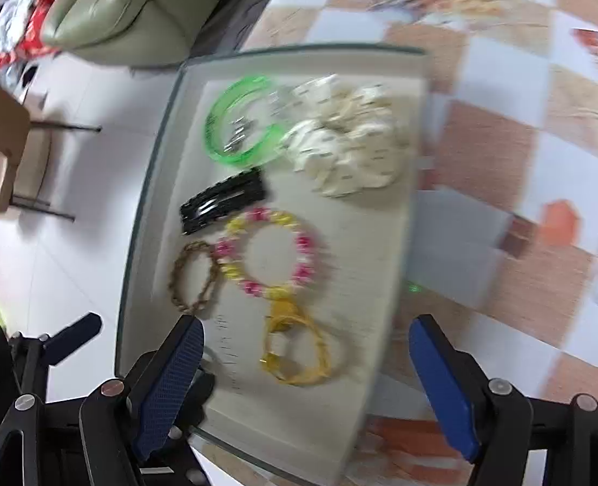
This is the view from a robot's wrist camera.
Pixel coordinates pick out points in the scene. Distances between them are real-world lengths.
Input: How far is point 34,359 to point 418,453? Use a full sentence.
Output: distance from point 34,359 to point 418,453 is roughly 26.4 cm
Input: Calculate the distance from point 132,161 to point 248,96. Use a full sentence.
Output: Point 132,161 and point 248,96 are 112.6 cm apart.
Input: Give me the depth of point 248,96. Use a full sentence.
Output: Seen from the camera, point 248,96 lies at a depth of 26.1 cm.
Input: Is the camera more than 30 cm away from point 451,166? Yes or no?
Output: No
Input: which is nearer, point 132,161 or point 34,359
Use a full sentence.
Output: Comparing point 132,161 and point 34,359, the smaller distance from the camera belongs to point 34,359.
Input: Give me the depth of point 418,453. Use a full sentence.
Output: From where the picture was taken, point 418,453 is about 18.2 cm away.
Input: What's the length of the vector from point 451,166 to point 39,293? Use a full sentence.
Output: The distance separating point 451,166 and point 39,293 is roughly 208.9 cm.
